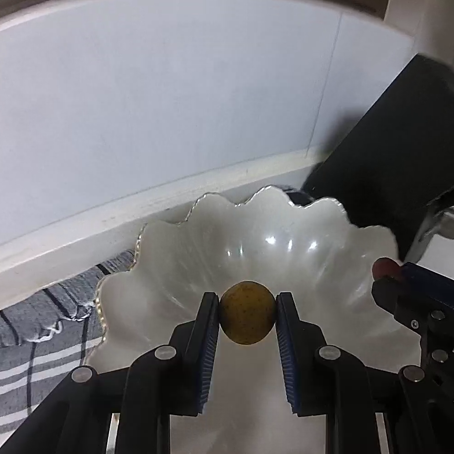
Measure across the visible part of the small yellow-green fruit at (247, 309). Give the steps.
Real span ≈ 2.7 cm
Endpoints: (247, 280), (247, 345)
Span in the image = 345 − 280 = 65 px
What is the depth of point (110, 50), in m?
0.15
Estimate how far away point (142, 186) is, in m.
0.26
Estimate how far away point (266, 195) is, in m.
0.27
